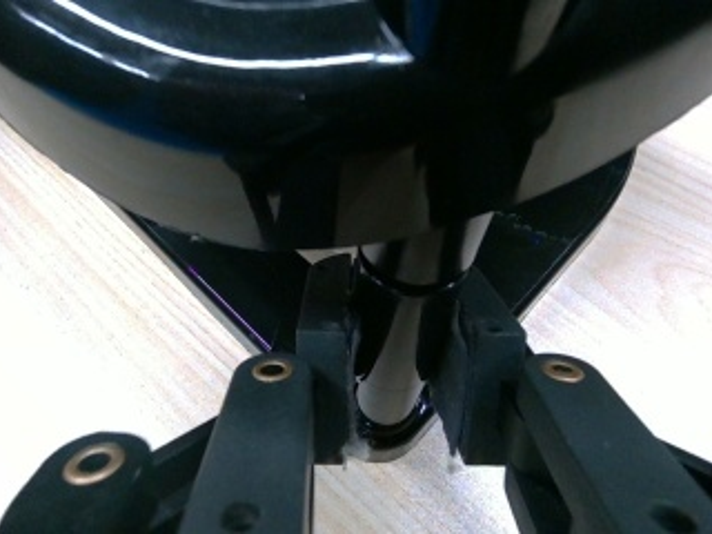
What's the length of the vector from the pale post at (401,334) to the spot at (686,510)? 0.042 metres.
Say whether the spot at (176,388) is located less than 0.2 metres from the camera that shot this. Yes.
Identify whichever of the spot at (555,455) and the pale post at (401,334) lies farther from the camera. The pale post at (401,334).
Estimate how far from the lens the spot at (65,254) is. 0.158 metres.
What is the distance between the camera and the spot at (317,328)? 0.073 metres.
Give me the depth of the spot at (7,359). 0.136 metres.
